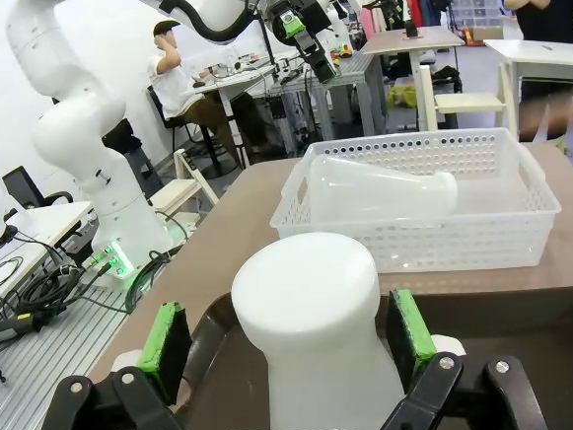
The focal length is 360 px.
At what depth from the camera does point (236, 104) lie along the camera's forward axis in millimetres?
2792

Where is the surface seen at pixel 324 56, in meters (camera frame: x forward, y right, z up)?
(0.489, 0.057, 0.233)

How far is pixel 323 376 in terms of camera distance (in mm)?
116

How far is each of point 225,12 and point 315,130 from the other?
2.128 metres

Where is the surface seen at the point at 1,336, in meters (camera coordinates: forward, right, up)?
(0.620, -0.681, -0.288)

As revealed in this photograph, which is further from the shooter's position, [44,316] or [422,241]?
[44,316]

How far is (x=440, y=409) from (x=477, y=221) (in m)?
0.250

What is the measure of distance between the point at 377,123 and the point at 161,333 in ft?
8.503

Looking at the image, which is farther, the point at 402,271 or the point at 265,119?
the point at 265,119

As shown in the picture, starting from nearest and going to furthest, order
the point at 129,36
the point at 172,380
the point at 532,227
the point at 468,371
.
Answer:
the point at 468,371 < the point at 172,380 < the point at 532,227 < the point at 129,36

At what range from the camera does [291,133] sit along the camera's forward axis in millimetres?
2484

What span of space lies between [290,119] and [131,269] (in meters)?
1.961

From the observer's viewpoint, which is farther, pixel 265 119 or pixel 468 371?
pixel 265 119

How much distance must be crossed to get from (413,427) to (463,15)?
6631mm

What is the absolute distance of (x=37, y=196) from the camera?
7.046ft

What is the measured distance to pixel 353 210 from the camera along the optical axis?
386mm

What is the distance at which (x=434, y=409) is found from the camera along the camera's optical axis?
0.076 metres

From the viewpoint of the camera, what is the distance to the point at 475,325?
26.4 cm

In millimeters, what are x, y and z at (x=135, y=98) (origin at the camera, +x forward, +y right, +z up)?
(3386, -1578, 1233)

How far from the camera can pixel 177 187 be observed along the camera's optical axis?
198.9 cm

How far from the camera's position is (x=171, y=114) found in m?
2.789

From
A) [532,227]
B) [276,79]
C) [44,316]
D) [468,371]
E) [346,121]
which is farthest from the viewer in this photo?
[346,121]

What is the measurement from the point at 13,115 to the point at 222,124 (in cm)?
169.9
